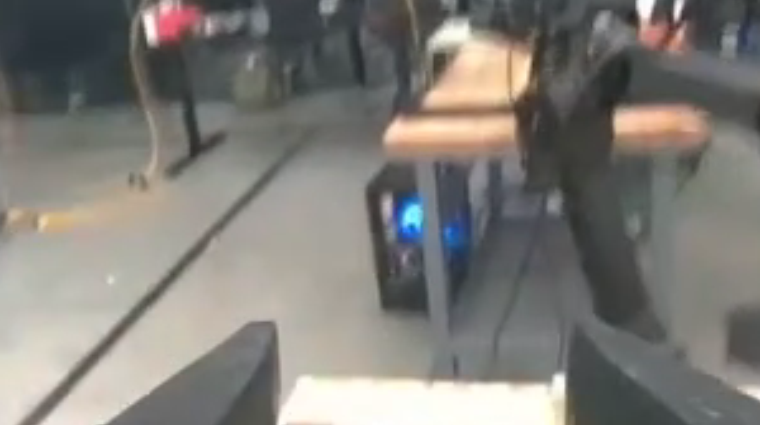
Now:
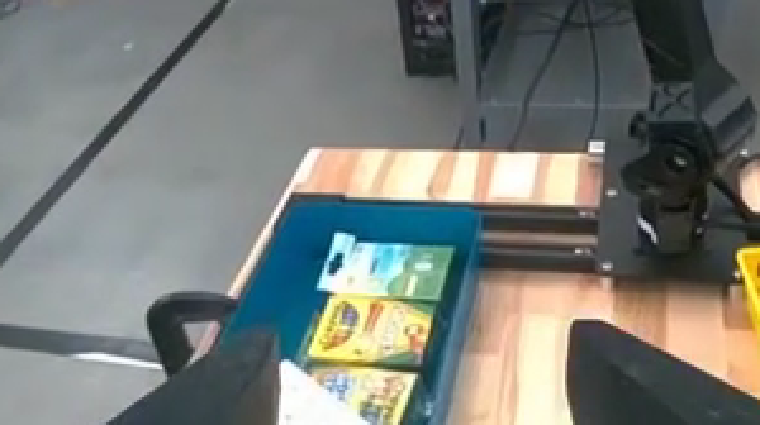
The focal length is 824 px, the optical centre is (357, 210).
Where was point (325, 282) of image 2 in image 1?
out of view
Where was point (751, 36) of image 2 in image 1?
[701, 277]
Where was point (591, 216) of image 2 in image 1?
out of view
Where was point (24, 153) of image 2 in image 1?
[0, 381]
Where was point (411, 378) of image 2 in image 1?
out of view
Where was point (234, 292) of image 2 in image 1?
out of view
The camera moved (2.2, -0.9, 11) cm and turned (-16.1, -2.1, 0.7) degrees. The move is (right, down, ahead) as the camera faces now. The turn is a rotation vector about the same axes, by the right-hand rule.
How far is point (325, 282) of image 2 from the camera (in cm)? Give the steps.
Match in image 1: out of view, so can't triangulate
Depth by eye: about 75.4 cm
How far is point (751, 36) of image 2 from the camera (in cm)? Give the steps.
Match in image 1: (701, 277)
Lens distortion: small
Without the rotation = (701, 277) rotated by (16.1, 2.1, -0.7) degrees = (743, 38)
Disparity in x = 743 - 751 = -8 px, too small to triangulate
Depth by eye: about 269.6 cm
